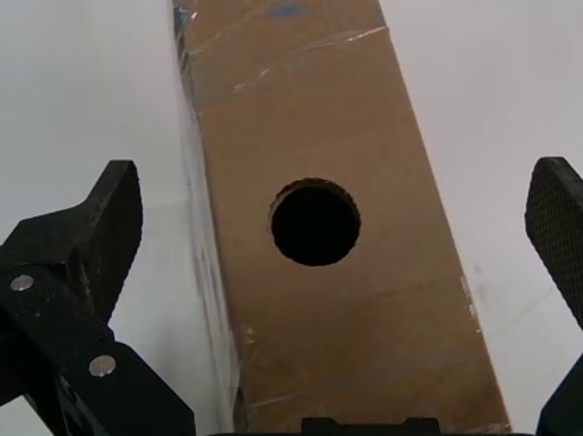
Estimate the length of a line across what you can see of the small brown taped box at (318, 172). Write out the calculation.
True size: about 4.9 cm
Endpoints: (208, 190), (425, 156)
Size in the image = sqrt((425 - 208)^2 + (190 - 156)^2) = 220 px
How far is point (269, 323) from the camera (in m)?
0.122
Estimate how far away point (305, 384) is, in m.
0.118
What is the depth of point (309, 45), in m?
0.145
